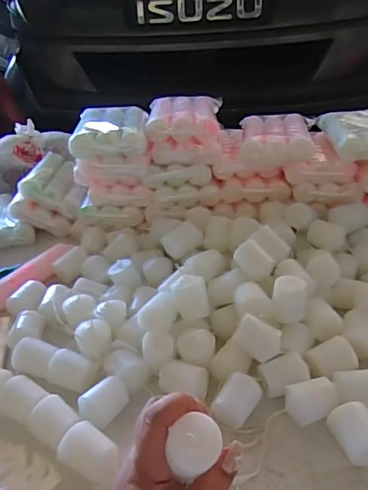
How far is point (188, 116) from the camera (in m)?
0.70
